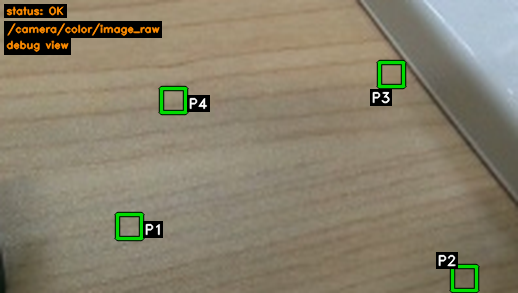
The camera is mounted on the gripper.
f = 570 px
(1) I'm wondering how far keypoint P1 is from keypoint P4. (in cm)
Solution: That's roughly 2.7 cm.
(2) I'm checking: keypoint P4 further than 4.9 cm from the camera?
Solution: yes
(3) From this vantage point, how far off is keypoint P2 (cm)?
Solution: 9.9 cm.
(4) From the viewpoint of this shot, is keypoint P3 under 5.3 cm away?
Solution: no
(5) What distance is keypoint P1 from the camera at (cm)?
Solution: The camera is 9.9 cm from keypoint P1.
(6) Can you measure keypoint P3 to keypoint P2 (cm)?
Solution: Best guess: 4.3 cm.
